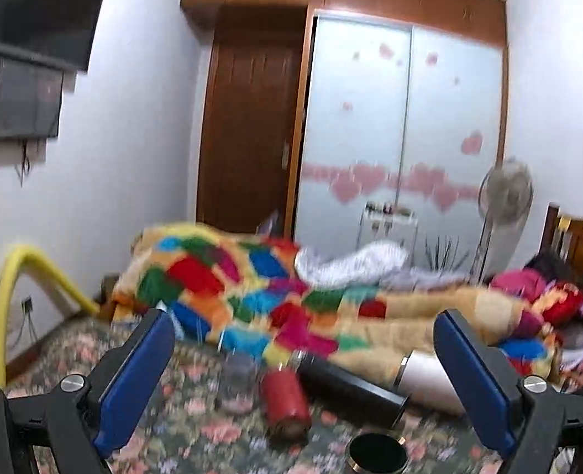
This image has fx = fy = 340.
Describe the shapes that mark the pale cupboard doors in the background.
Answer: The pale cupboard doors are marked with pink heart shapes.
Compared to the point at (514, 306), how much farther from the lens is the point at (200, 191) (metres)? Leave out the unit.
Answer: 2.20
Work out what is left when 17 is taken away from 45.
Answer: Taking 17 away from 45 leaves 28.
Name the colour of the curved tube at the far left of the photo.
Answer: The curved tube is yellow.
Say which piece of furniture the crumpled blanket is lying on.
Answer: The crumpled blanket is lying on a bed.
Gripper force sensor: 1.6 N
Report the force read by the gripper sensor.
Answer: The gripper force sensor reads 1.6 N.
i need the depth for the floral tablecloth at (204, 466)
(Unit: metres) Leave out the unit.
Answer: 0.36
